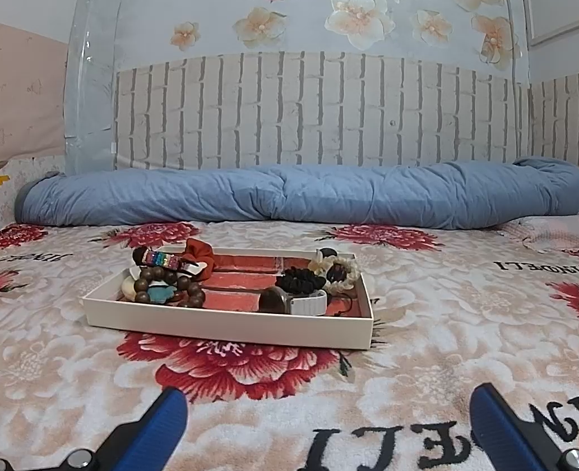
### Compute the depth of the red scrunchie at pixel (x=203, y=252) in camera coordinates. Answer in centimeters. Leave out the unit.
54.0

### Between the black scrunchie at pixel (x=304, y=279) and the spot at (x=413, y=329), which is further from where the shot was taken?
black scrunchie at pixel (x=304, y=279)

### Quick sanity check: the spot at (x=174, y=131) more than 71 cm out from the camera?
Yes.

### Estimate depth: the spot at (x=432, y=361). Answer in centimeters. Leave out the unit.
29.3

